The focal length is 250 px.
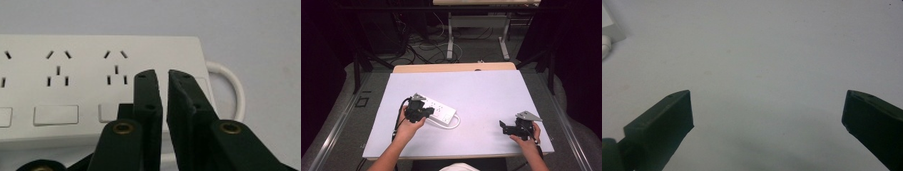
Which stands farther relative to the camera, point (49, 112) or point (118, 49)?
point (118, 49)

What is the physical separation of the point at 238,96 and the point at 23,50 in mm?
185

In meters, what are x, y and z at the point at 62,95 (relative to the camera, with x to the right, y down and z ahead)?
(-0.064, 0.007, 0.178)

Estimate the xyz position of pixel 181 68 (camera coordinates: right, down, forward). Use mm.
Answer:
(26, -14, 206)

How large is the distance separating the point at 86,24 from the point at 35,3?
54 millimetres

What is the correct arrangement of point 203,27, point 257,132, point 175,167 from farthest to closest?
1. point 203,27
2. point 257,132
3. point 175,167

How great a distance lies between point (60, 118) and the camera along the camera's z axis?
6.67 inches

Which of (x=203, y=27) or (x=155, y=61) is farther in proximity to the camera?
(x=203, y=27)

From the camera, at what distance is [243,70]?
24.5 cm

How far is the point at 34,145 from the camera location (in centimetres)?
17.1

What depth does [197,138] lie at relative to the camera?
0.082m

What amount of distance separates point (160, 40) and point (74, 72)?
77mm

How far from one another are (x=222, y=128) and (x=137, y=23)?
7.64 inches

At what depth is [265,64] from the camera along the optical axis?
25.3 cm

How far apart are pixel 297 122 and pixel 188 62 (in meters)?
0.118

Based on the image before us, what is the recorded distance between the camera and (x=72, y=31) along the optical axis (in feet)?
0.764

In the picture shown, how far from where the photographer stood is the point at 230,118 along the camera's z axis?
0.220 metres

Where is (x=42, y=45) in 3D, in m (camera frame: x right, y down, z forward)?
(-0.085, -0.032, 0.194)

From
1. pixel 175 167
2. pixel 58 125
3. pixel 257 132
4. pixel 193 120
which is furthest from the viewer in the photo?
pixel 257 132

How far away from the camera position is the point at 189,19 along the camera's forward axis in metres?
0.262

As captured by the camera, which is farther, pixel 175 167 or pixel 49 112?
pixel 175 167

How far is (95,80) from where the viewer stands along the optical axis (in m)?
0.188

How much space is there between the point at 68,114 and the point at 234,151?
0.133 metres
